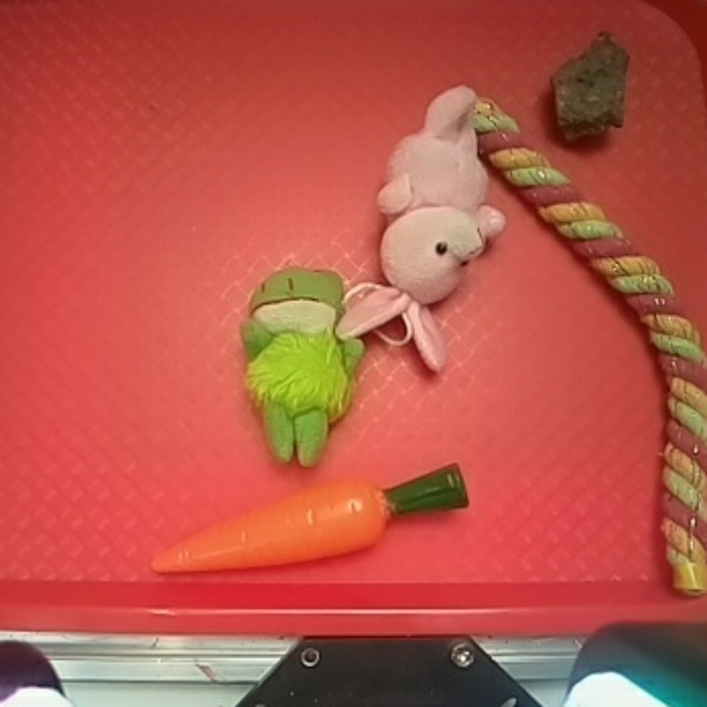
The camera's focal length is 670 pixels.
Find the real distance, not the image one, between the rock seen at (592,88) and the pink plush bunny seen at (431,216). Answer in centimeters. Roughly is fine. approximately 10 cm
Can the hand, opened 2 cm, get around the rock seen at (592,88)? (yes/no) no
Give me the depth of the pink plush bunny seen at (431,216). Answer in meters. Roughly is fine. approximately 0.26 m
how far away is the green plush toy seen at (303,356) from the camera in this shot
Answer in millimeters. approximately 255 mm
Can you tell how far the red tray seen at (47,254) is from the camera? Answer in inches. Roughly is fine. approximately 11 in
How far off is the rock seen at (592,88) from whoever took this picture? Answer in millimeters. approximately 277 mm
